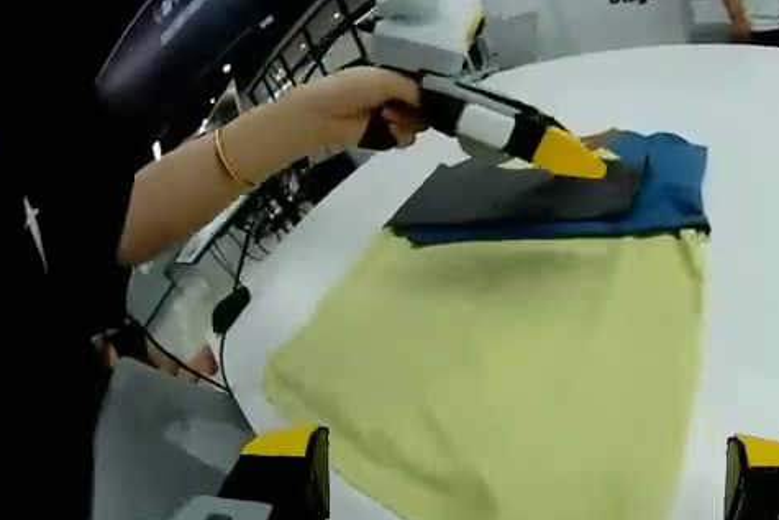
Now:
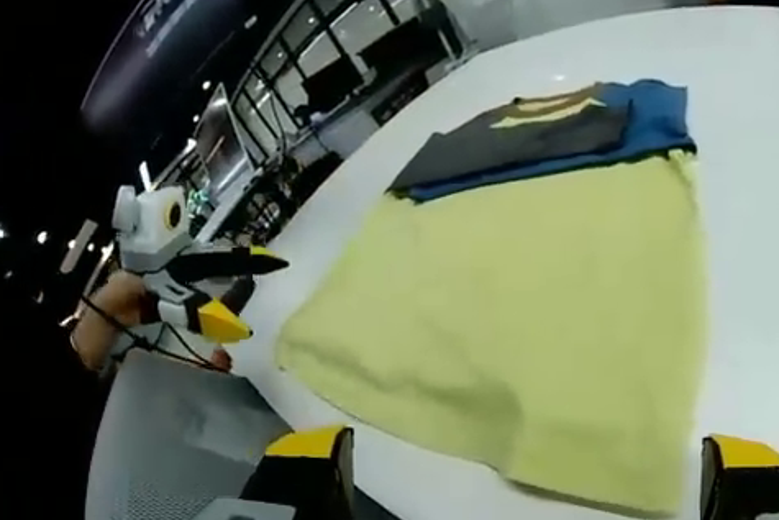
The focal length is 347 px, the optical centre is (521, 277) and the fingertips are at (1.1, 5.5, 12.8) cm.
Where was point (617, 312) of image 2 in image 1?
[601, 418]
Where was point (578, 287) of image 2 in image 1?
[565, 384]
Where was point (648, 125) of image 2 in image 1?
[662, 193]
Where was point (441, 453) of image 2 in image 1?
out of view
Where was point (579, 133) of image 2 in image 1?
[588, 193]
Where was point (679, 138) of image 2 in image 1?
[694, 216]
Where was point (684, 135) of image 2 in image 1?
[699, 212]
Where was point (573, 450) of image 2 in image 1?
out of view
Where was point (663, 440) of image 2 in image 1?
out of view
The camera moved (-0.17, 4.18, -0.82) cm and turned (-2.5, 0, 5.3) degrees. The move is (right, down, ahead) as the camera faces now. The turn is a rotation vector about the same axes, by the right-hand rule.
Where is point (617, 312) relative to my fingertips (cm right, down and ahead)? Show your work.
Match in image 1: (601, 418)
Lens distortion: too large to triangulate
Estimated depth ≈ 17.3 cm
Right of the camera = (x - centre x) · depth / focal length = (617 - 521) · 17.3 / 347 = 4.8 cm
Down from the camera = (y - centre y) · depth / focal length = (312 - 277) · 17.3 / 347 = 1.7 cm
From the fingertips = (right, down, depth) - fingertips = (4.8, 1.7, 17.3) - (1.1, 5.5, 12.8) = (3.7, -3.8, 4.5) cm
Between the fingers? no
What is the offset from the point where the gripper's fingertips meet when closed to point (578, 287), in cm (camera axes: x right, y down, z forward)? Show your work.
Match in image 1: (565, 384)
Lens distortion: small
Without the rotation = (565, 384) rotated by (2.5, 0, -5.3) degrees = (573, 363)
Shift in y = 363 - 287 = 76 px
Pixels from centre = 363 - 277 = 86 px
Depth = (focal length · move down - pixels from centre · move ahead) / shift = (347 · 4.18 - 86 · (-0.82)) / 76 = (1450.46 - (-70.52)) / 76 = 1520.98 / 76 = 20.0 cm
Right of the camera = (x - centre x) · depth / focal length = (578 - 521) · 20.0 / 347 = 3.3 cm
Down from the camera = (y - centre y) · depth / focal length = (287 - 277) · 20.0 / 347 = 0.6 cm
From the fingertips = (right, down, depth) - fingertips = (3.3, 0.6, 20.0) - (1.1, 5.5, 12.8) = (2.2, -4.9, 7.2) cm
Between the fingers? no
